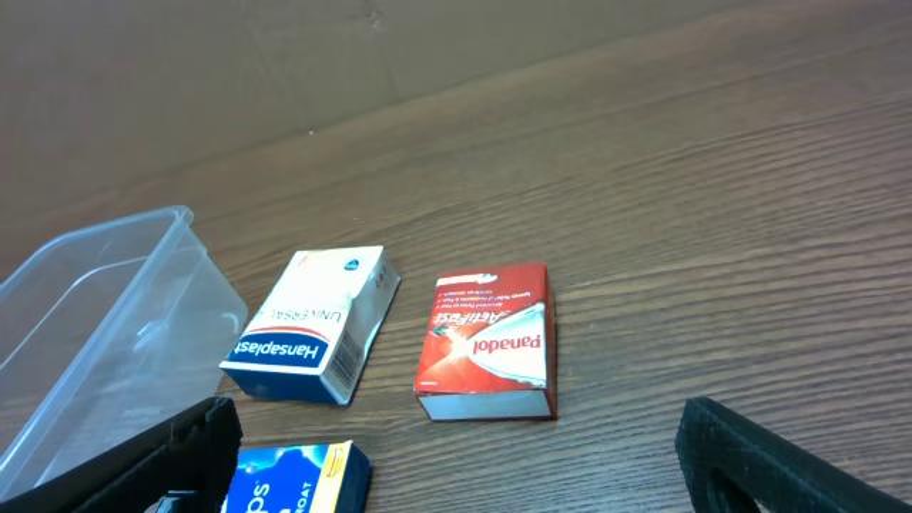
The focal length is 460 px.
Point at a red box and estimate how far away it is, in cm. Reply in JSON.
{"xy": [486, 378], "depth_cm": 23.6}
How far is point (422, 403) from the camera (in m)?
0.249
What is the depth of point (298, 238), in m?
0.437
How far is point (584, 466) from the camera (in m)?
0.221
